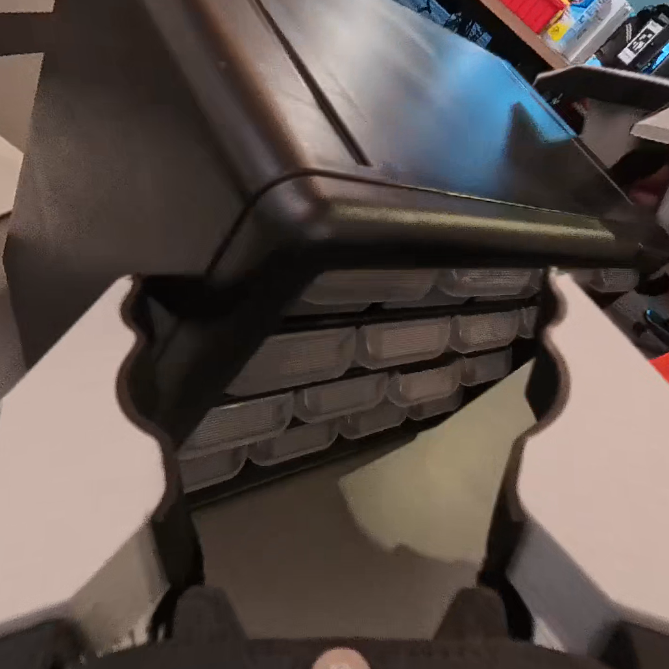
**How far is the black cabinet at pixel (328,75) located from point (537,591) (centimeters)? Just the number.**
13.4

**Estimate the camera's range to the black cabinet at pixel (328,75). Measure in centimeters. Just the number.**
14.4

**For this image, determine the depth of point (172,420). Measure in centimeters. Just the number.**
14.9

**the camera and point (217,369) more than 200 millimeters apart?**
No.

